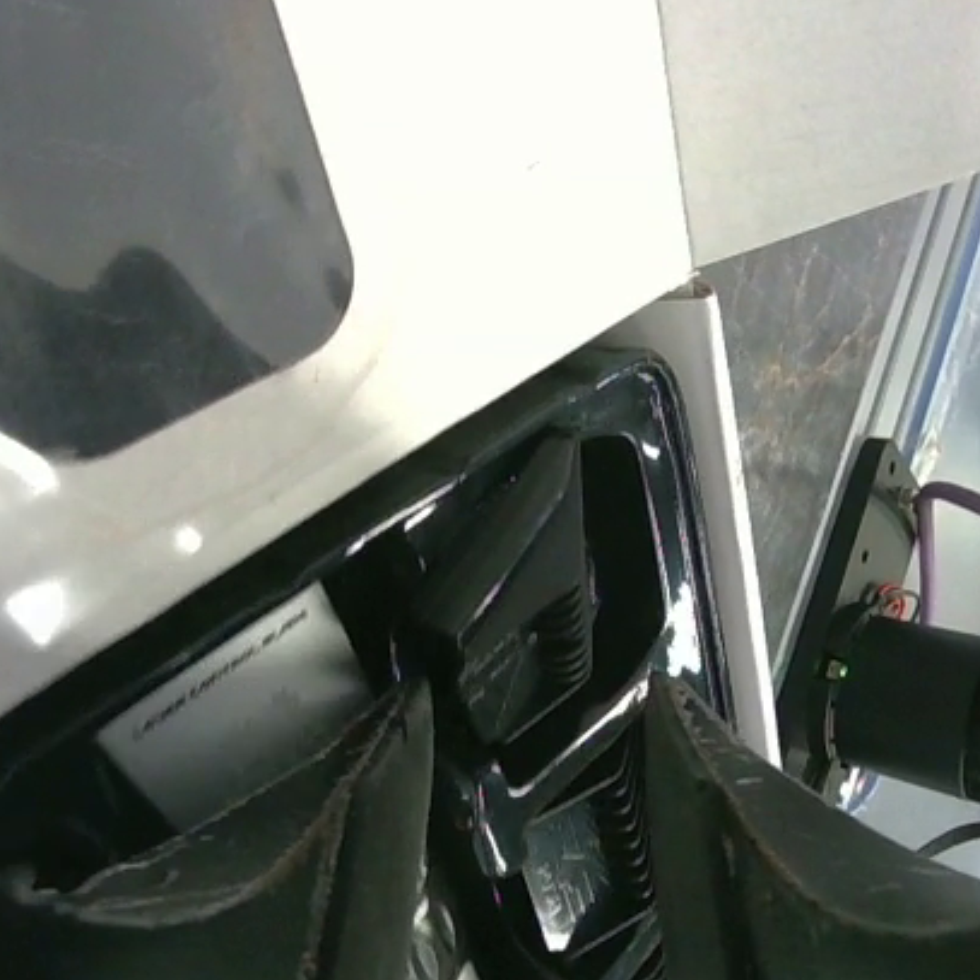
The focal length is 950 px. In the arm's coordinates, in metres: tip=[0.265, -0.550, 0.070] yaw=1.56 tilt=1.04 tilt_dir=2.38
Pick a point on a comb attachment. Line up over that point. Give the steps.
Comb attachment: at (514, 591)
Going straight down, the gripper lands at: (494, 676)
Gap right in the picture ~ 0.001 m
Gap up in the picture ~ 0.015 m
Picture right, in the arm's axes = (cos(yaw), sin(yaw)) = (cos(1.56), sin(1.56)) = (0.011, 1.000)
Picture up, in the arm's axes = (-sin(yaw), cos(yaw)) = (-1.000, 0.011)
Move = gap right * picture right + gap up * picture up = 0.001 * (0.011, 1.000) + 0.015 * (-1.000, 0.011) = (-0.015, 0.001) m
Goal = tip + move = (0.265, -0.550) + (-0.015, 0.001) = (0.250, -0.549) m
Distance to move = sqrt((-0.015)**2 + 0.001**2) = 0.015 m
Already lined up (within 0.02 m)? 0.015 < 0.02, so yes
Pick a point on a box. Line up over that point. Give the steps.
Box: at (485, 205)
Going straight down, the gripper lands at: (494, 676)
Gap right in the picture ~ -0.015 m
Gap up in the picture ~ 0.070 m
Picture right, in the arm's axes = (cos(yaw), sin(yaw)) = (cos(1.56), sin(1.56)) = (0.011, 1.000)
Picture up, in the arm's axes = (-sin(yaw), cos(yaw)) = (-1.000, 0.011)
Move = gap right * picture right + gap up * picture up = -0.015 * (0.011, 1.000) + 0.070 * (-1.000, 0.011) = (-0.070, -0.014) m
Goal = tip + move = (0.265, -0.550) + (-0.070, -0.014) = (0.195, -0.564) m
Distance to move = sqrt((-0.070)**2 + (-0.014)**2) = 0.071 m
Already lined up (within 0.02 m)? 0.071 >= 0.02, so no
